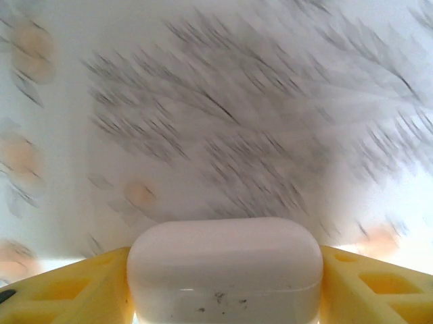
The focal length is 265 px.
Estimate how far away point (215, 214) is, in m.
0.095
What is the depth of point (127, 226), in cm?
9.6
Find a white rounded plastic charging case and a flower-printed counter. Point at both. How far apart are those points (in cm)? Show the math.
White rounded plastic charging case: at (225, 259), depth: about 7.3 cm
Flower-printed counter: at (223, 121), depth: about 8.6 cm
Difference across the image: about 4.1 cm
Depth difference = 8.6 - 7.3 = 1.3 cm
Total distance = sqrt(difference across the image^2 + depth difference^2) = sqrt(4.1^2 + 1.3^2) = 4.3 cm
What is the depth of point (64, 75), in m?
0.081
